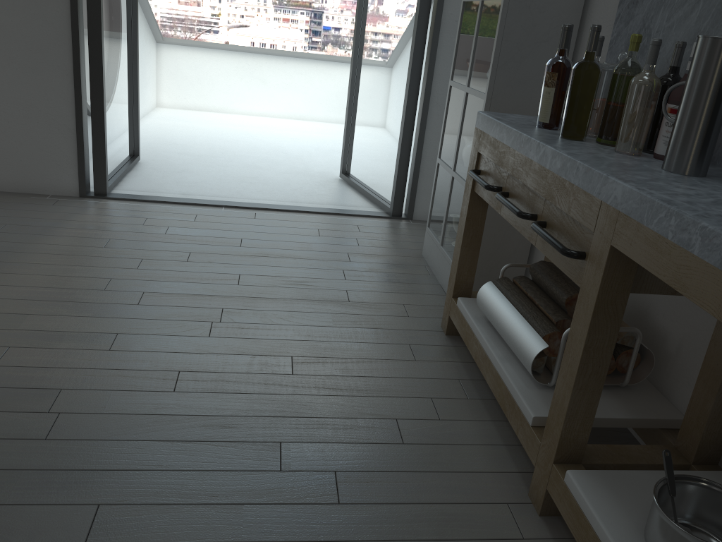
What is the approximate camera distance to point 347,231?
3.95m

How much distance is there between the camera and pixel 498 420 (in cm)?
218

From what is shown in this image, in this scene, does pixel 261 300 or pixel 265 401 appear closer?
pixel 265 401

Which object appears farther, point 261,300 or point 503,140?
point 261,300

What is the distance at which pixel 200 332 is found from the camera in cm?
253

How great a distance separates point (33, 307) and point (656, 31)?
260 cm

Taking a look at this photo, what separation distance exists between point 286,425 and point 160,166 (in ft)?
11.3

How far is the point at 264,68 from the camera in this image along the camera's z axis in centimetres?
761

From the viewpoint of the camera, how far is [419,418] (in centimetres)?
214

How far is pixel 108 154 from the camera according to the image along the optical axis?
12005 mm

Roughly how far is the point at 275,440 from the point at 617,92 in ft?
4.92

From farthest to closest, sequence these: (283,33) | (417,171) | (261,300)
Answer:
(283,33), (417,171), (261,300)

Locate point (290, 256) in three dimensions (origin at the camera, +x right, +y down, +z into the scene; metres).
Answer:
(-0.38, 0.02, 3.43)

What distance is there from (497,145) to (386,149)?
19.5 metres

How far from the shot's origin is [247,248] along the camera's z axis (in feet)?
11.4

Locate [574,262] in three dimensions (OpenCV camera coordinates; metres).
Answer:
(0.57, 0.03, 1.67)

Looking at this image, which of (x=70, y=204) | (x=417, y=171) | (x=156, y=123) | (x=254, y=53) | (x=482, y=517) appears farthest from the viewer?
(x=254, y=53)

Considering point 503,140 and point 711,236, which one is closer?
point 711,236

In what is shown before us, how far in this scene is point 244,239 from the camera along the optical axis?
11.8 feet

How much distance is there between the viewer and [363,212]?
4315 millimetres

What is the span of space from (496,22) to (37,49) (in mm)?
16469

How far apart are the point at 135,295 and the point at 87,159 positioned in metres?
1.60

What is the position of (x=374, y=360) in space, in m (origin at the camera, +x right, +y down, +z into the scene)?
(0.05, 0.43, 2.47)
